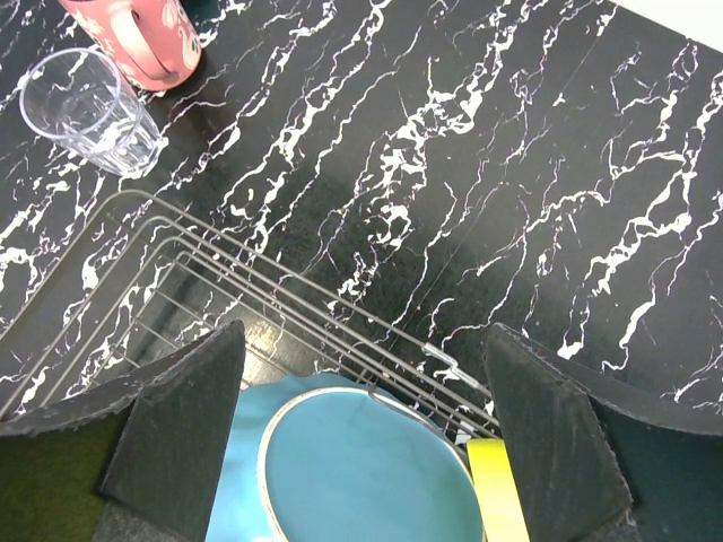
Query: Figure out the distance from the fingertips to the teal plate located at (362, 474). (in cm) Digits only.
Result: 14.0
